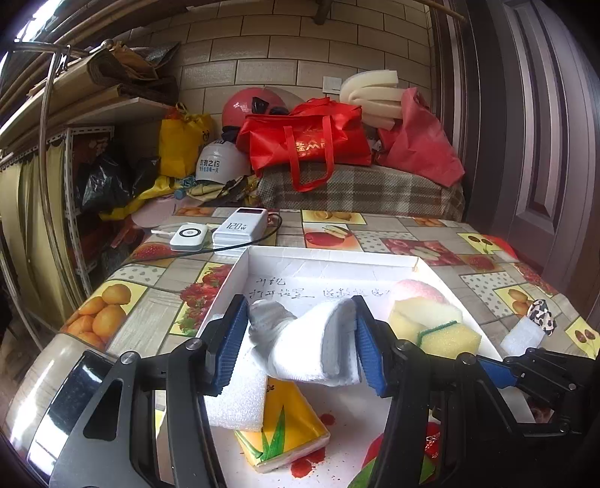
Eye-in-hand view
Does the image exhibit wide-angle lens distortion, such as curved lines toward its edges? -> Yes
The yellow tissue pack @ (285, 428) is how far from the camera? Roughly is fine. -> About 4 inches from the camera.
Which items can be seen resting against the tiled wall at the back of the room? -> Red bags, a yellow bag, a pink helmet and a white helmet can be seen there.
Distance, the white tray @ (240, 270) to the rolled white sock @ (311, 345)? Roughly is fine. -> Close to 8 inches.
Work out how far the white tray @ (240, 270) is from the camera's viewpoint. Roughly is fine. -> About 11 inches.
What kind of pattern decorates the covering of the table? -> The table covering has a patchwork of squares, many of them printed with pictures of fruit and other food.
